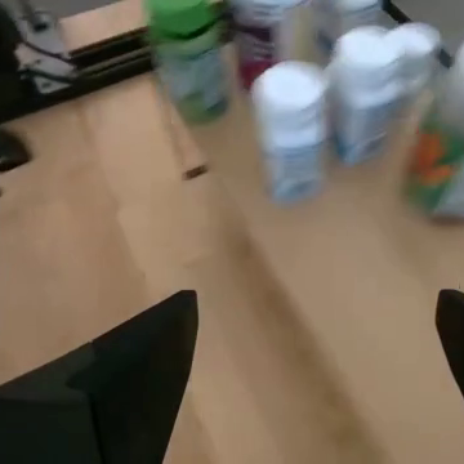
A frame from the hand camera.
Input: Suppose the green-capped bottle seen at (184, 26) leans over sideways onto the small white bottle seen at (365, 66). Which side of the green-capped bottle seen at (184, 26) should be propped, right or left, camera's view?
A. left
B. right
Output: B. right
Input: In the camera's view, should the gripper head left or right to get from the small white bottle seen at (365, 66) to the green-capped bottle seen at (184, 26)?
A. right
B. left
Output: B. left
